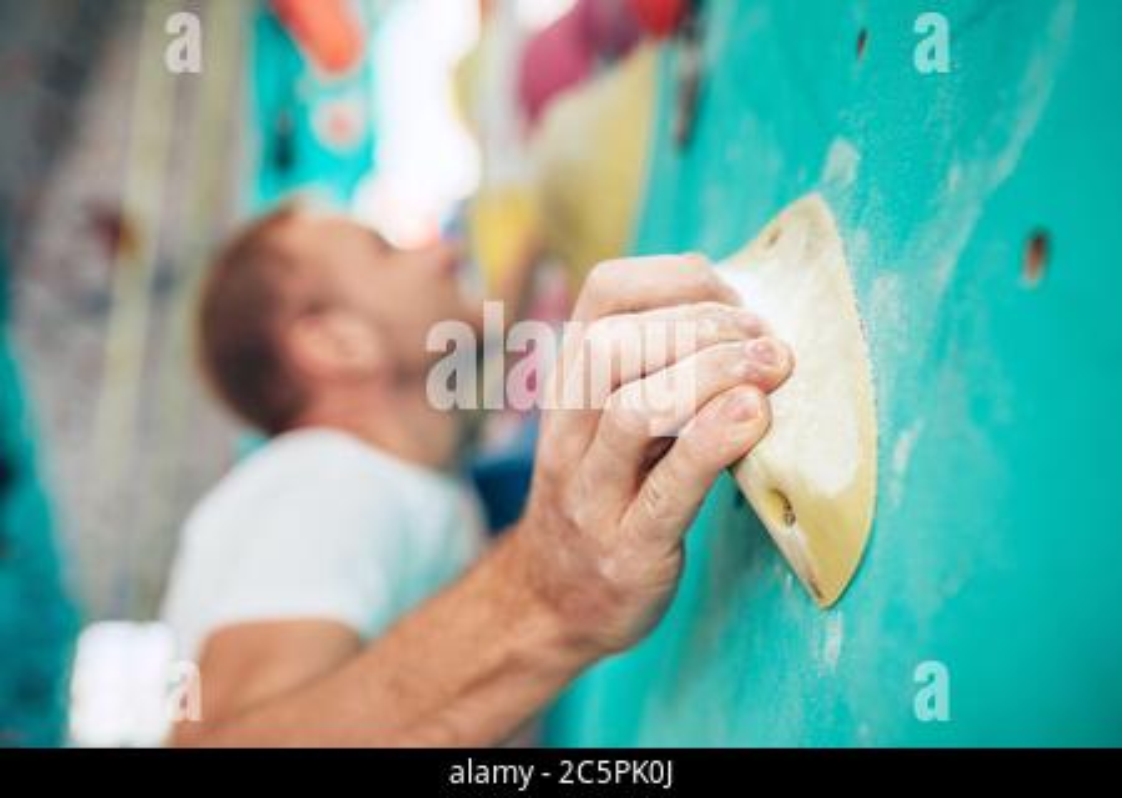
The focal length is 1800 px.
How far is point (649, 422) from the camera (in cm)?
94.6
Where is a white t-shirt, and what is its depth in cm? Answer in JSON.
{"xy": [320, 539], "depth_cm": 139.7}
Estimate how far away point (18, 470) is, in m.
1.683
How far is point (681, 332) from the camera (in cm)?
94.7
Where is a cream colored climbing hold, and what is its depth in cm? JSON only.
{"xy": [814, 400], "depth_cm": 91.7}
